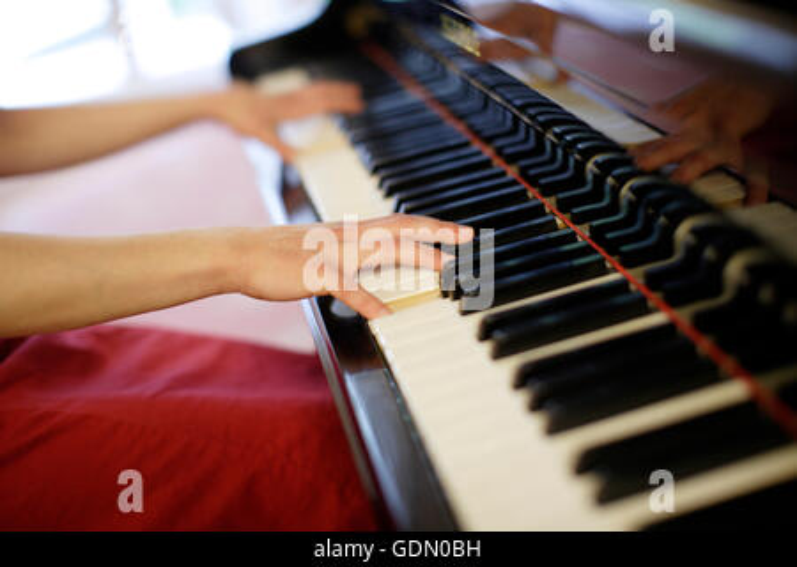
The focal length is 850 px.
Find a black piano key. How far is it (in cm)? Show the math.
Location: (680, 449)
Edges: (580, 472), (774, 424)
Size in the image = √((774 − 580)² + (472 − 424)²) = 200 px
Real size ≈ 8.5 cm
Distance = focal length × real size ÷ size in the image = 850 × 8.5 ÷ 200 = 36.1 cm
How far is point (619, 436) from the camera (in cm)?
37.0
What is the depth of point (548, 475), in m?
0.367
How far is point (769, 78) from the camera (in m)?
0.345
